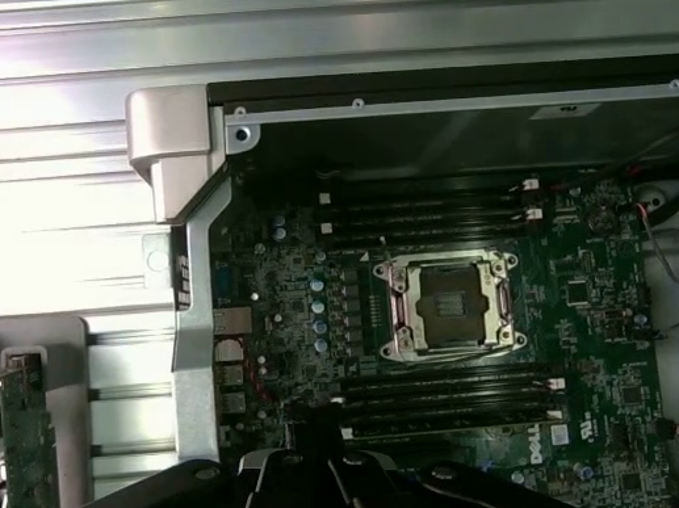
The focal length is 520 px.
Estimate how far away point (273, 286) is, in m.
0.360
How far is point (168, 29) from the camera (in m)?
0.397
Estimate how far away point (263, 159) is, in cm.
29.4
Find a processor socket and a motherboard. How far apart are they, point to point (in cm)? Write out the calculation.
Processor socket: pixel (451, 298), depth ≈ 35.8 cm
Motherboard: pixel (472, 319), depth ≈ 35.7 cm
Offset across the image ≈ 2.0 cm
Depth offset = 35.8 − 35.7 = 0.1 cm
Total distance = √(offset across the image² + depth offset²) = √(2.0² + 0.1²) = 2.0 cm
